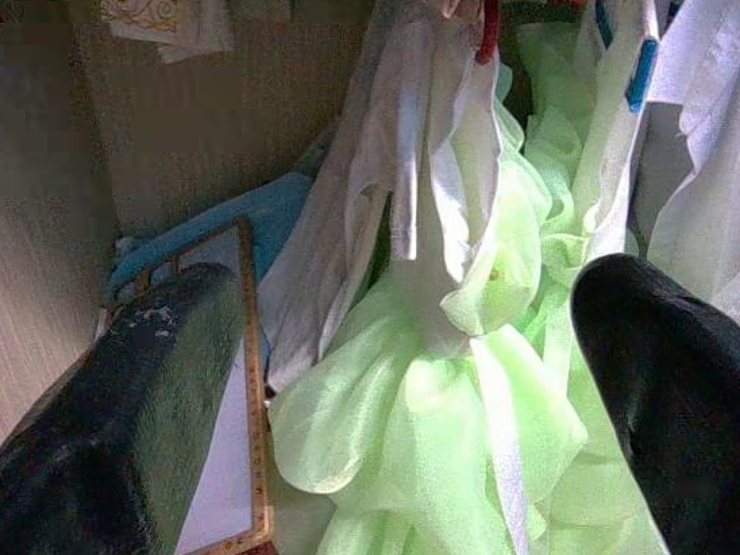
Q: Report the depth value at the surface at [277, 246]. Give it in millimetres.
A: Roughly 602 mm from the viewpoint.
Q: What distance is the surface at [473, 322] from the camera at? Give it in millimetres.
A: 321 mm, roughly.
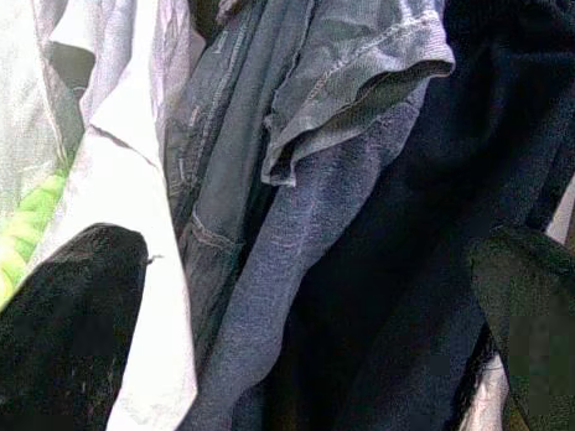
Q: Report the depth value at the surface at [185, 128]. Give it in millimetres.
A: Roughly 365 mm from the viewpoint.
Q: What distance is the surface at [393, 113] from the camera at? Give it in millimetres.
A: 210 mm, roughly.
